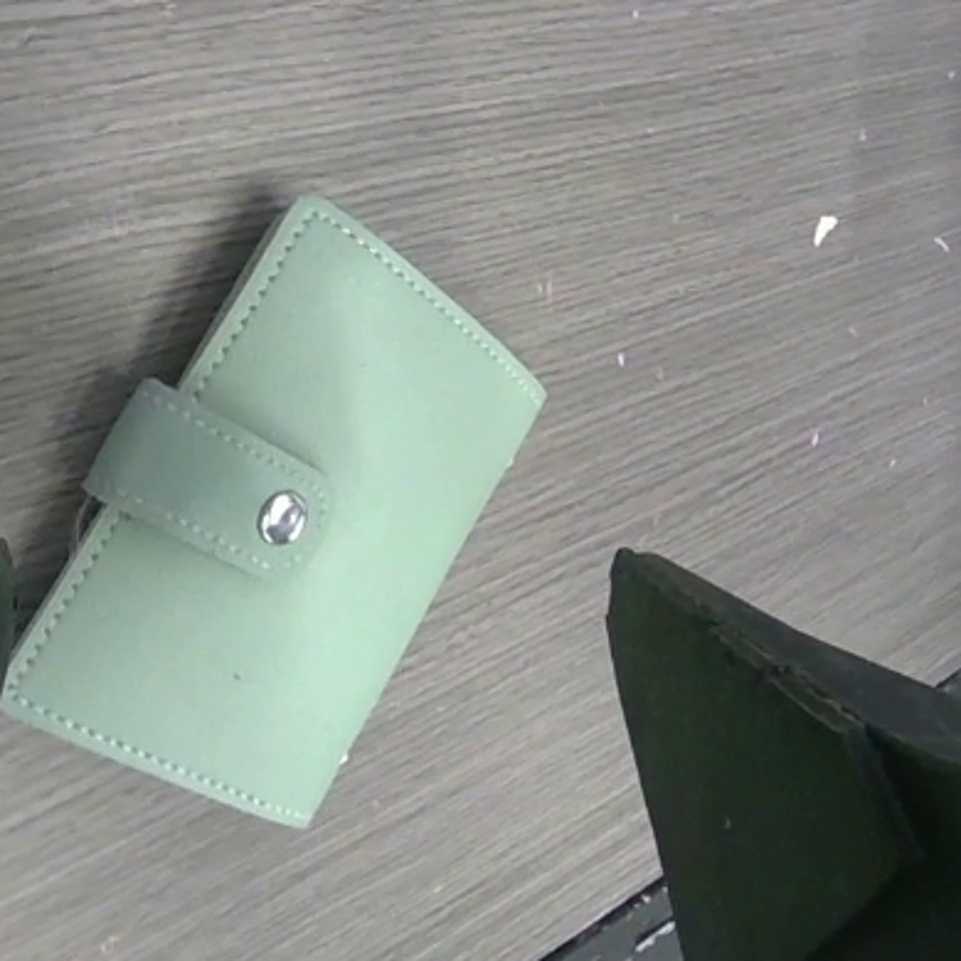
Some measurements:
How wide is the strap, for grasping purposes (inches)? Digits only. 0.8
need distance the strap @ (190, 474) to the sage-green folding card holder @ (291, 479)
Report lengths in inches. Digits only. 0.8
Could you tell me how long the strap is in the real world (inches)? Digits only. 1.7
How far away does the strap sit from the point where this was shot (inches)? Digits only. 7.1
